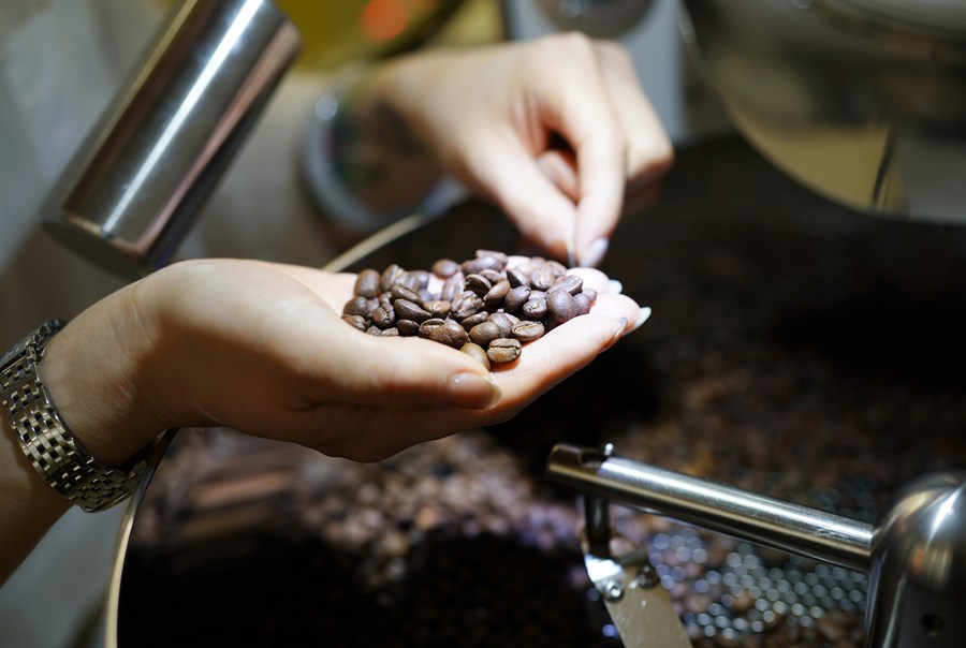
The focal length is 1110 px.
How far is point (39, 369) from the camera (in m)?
0.33
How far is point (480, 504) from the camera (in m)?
0.42
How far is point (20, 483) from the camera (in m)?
0.33
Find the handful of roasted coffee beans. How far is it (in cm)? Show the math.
Location: (469, 304)
Edges: (345, 306), (596, 297)
Span in pixels = √((596 - 345)² + (306 - 297)²) = 251 px
Actual span ≈ 7.9 cm
Distance from the camera = focal length · actual span / span in pixels = 1110 · 7.9 / 251 = 34.9 cm
